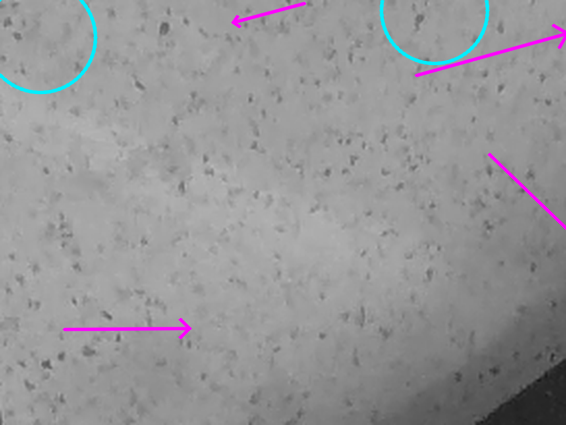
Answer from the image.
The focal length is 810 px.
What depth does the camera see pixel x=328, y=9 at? About 0.297 m.
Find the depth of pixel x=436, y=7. About 0.304 m.
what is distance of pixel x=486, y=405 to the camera About 0.279 m.
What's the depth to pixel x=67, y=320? About 0.265 m.
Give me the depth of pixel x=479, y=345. About 0.283 m.
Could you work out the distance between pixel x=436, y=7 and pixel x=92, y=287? About 0.161 m.
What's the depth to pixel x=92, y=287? About 0.267 m.
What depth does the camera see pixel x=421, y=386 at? About 0.277 m.
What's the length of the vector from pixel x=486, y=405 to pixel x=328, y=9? About 0.152 m.
